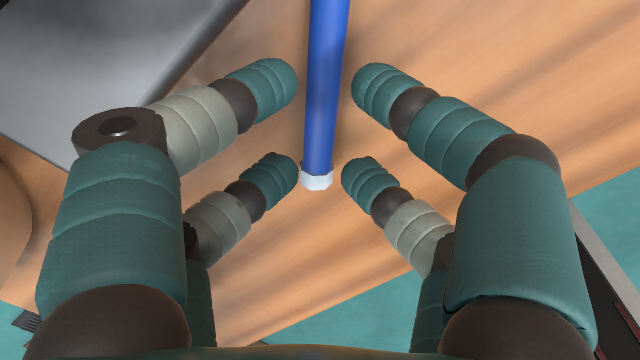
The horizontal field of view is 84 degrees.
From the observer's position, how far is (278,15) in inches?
5.96

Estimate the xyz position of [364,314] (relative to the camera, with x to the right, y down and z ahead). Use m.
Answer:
(0.238, 0.718, 1.905)

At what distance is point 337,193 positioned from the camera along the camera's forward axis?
21.8cm

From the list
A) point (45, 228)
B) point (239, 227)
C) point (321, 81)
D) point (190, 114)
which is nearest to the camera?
point (190, 114)

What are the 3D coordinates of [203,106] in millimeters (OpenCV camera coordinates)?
(-28, -18, 86)

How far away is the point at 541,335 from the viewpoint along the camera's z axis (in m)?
0.04

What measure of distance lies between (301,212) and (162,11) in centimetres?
13.8

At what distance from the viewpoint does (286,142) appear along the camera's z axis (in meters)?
0.19

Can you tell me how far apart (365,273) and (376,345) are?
210.3 cm

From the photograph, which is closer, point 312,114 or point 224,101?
point 224,101

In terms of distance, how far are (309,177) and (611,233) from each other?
1.74 meters

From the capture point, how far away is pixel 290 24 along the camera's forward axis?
154 mm

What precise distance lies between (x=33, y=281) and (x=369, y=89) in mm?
326

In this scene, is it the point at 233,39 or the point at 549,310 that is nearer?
the point at 549,310

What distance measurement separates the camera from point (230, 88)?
0.306 ft

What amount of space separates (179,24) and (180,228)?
0.09 meters

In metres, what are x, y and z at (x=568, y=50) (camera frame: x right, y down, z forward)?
(0.110, -0.057, 0.158)

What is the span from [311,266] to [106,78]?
0.595 feet

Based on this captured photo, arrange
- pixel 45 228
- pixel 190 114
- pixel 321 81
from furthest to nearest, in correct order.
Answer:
pixel 45 228, pixel 321 81, pixel 190 114

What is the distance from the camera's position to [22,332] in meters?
2.13

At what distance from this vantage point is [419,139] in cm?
9.0

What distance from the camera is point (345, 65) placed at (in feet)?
0.54
